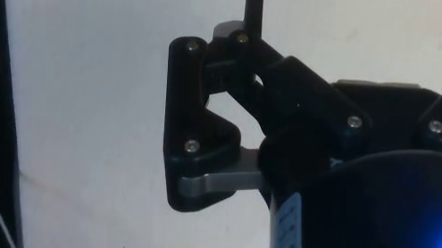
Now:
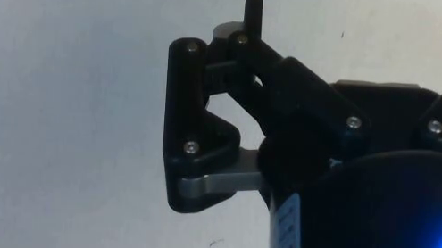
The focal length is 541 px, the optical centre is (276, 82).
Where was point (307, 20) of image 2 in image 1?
out of view
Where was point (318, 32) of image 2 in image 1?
out of view
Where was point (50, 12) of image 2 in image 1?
out of view
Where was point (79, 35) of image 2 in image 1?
out of view
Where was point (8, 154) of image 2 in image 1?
[48, 56]
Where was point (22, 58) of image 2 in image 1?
out of view
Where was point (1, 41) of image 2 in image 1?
out of view
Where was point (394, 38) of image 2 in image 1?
out of view
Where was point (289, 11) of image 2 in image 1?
out of view
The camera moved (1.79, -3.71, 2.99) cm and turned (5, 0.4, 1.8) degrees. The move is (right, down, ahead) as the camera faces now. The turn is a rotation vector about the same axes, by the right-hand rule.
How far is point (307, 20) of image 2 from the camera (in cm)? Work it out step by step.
In image 1: out of view, so can't triangulate
Depth ≈ 41.4 cm
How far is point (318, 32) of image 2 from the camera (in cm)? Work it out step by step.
In image 1: out of view, so can't triangulate
Depth ≈ 41.9 cm
